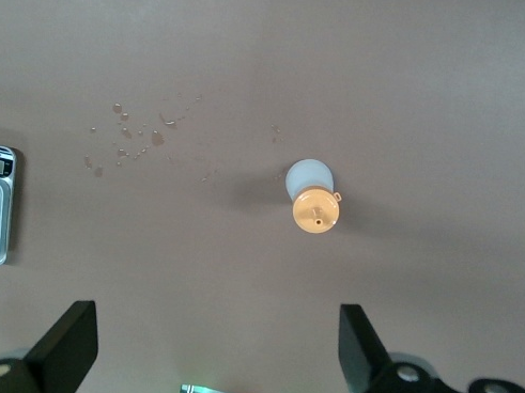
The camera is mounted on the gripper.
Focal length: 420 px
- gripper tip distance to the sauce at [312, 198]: 0.318 m
